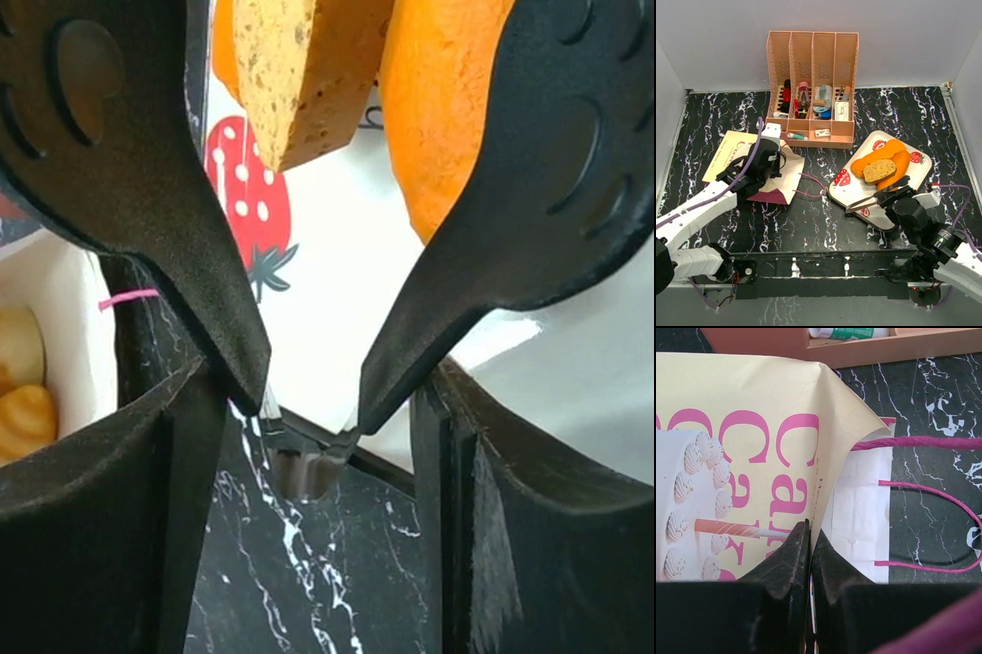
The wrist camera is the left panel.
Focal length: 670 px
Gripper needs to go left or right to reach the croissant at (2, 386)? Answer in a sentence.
That's left.
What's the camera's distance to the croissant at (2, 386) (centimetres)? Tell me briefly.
Close to 47.0 centimeters.
